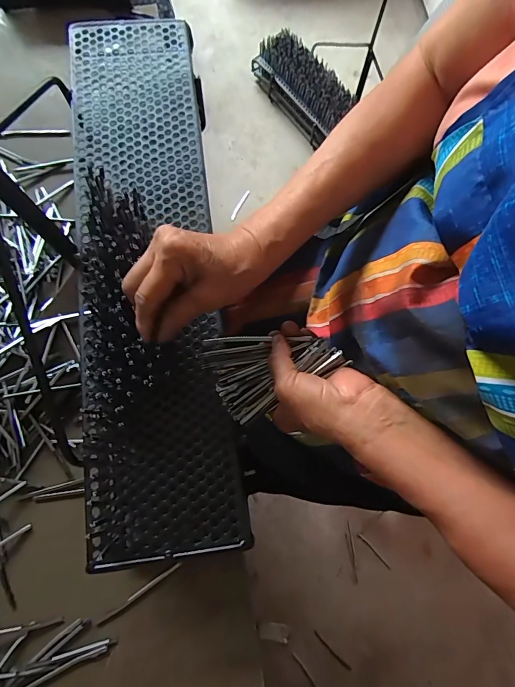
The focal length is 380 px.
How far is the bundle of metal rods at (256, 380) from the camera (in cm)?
35.5
